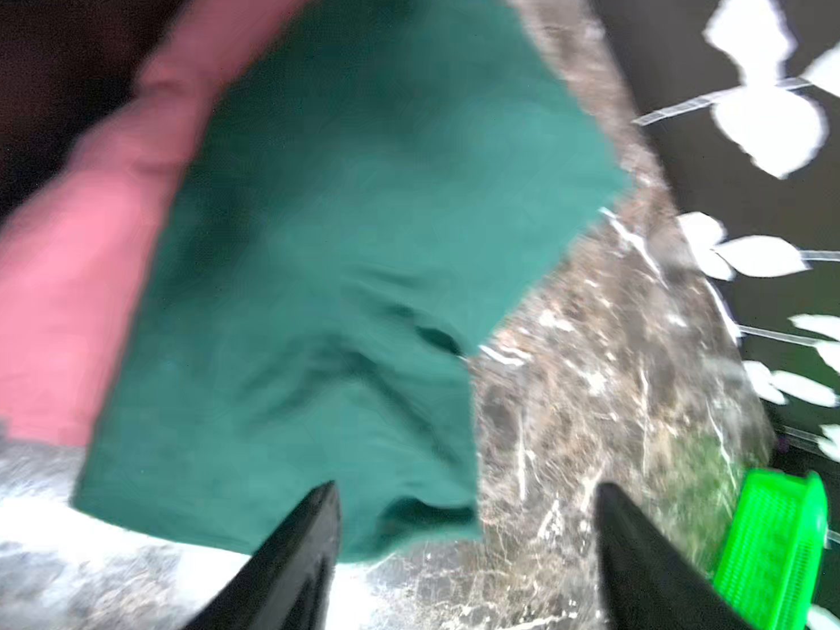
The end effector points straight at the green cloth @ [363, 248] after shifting 1.6 inches to the left and 1.0 inches up.
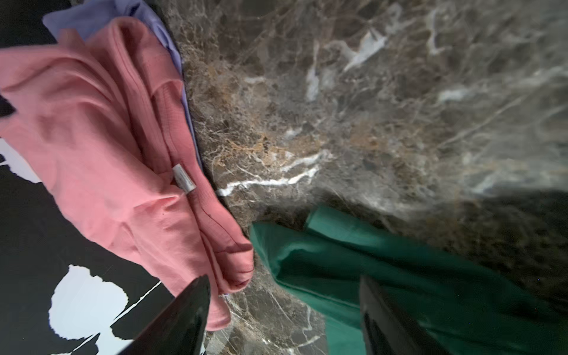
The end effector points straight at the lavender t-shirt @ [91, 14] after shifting 6.2 inches to the left and 4.9 inches up.
